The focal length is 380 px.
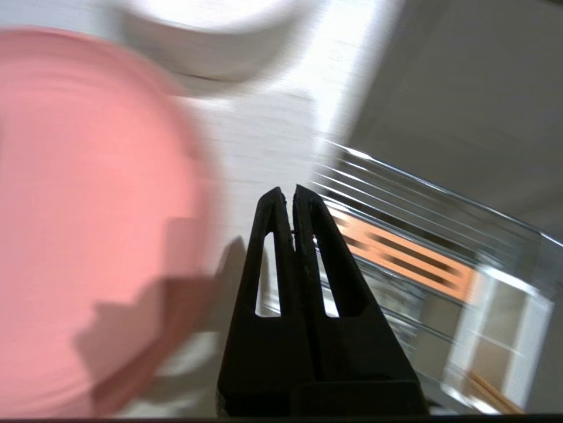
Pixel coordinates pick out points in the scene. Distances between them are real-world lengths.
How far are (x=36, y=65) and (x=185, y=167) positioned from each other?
107 millimetres

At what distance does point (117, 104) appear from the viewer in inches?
8.10

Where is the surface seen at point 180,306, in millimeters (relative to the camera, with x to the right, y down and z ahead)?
(-51, 47, 187)

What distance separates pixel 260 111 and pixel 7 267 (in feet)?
0.53

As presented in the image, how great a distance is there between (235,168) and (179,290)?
0.07m

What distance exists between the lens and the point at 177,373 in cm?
19.1

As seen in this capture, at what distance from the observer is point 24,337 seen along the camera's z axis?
0.18 m

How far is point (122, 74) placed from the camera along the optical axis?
0.681 ft

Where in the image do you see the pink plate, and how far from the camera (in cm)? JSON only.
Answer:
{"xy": [30, 224], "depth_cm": 19.7}

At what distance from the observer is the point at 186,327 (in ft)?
0.61

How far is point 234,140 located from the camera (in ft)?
0.72

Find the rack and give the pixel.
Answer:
[412,259]

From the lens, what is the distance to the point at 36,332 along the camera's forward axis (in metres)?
0.18

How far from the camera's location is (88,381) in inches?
6.98

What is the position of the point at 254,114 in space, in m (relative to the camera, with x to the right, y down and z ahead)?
(-0.017, -0.056, 0.226)

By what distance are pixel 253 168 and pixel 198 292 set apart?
75 mm
